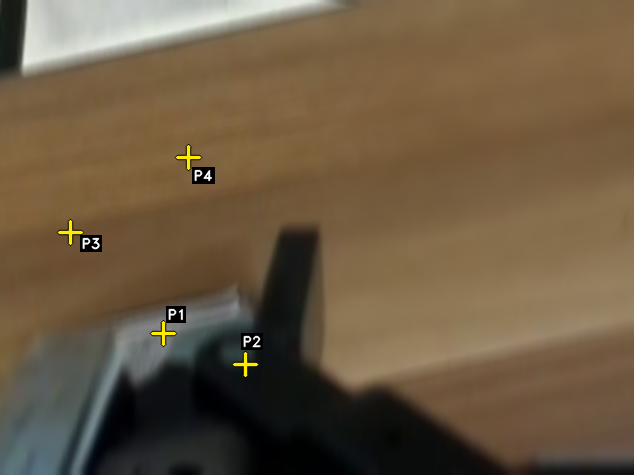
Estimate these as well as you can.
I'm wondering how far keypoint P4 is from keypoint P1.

12.4 cm

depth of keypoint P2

11.4 cm

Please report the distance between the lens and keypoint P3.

63.6 cm

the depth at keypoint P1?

64.1 cm

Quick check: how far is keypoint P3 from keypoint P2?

54.5 cm

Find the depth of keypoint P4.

61.0 cm

